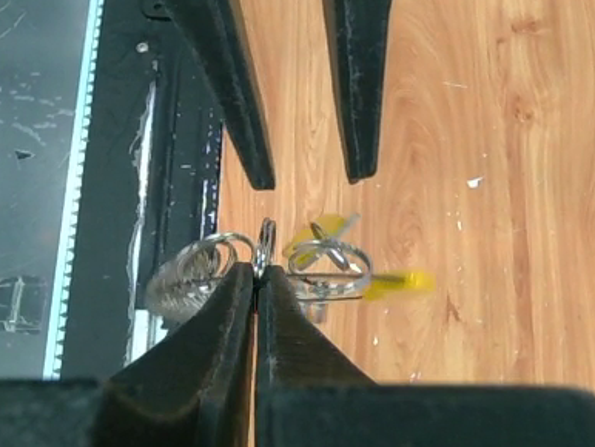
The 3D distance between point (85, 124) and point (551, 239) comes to 42.4 cm.
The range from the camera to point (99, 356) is 48.8 cm.
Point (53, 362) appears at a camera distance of 48.4 cm.
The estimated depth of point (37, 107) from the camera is 52.2 cm.
